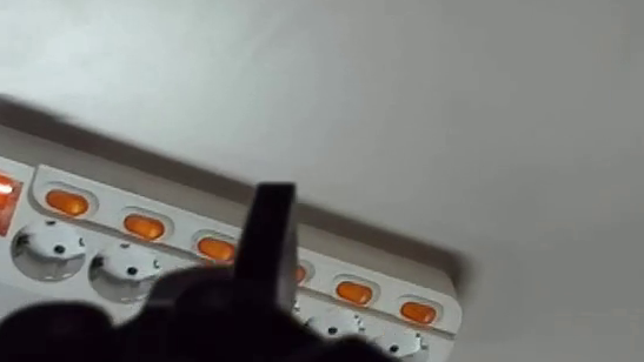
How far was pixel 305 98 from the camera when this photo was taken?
1.606ft

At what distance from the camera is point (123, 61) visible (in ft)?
1.55

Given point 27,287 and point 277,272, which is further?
point 27,287

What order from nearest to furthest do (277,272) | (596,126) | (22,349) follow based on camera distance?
(22,349) < (277,272) < (596,126)

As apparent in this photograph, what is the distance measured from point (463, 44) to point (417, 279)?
0.14m

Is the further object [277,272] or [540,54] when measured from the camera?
[540,54]

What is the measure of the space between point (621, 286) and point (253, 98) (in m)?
0.28

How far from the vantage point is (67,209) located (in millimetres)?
470

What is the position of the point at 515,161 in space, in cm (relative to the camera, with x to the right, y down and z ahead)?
(11.7, -1.2, 51.9)

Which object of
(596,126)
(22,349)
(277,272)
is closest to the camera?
(22,349)

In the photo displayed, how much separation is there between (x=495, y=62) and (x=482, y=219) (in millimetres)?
103

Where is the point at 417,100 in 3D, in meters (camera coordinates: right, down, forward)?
(0.055, -0.047, 0.496)

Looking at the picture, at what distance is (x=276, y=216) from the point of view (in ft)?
0.47

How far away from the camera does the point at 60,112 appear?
483mm

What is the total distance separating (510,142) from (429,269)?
0.09 meters

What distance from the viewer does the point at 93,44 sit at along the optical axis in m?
0.47

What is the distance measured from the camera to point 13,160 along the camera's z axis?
45.5 centimetres

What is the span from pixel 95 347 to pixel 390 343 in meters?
0.44

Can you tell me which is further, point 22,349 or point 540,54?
point 540,54

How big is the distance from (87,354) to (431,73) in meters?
0.40

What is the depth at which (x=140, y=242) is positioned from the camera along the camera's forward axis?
0.48 meters

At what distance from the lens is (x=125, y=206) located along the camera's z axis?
47.5cm

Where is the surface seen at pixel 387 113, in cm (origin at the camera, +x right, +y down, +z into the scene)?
(3.8, -4.0, 49.8)
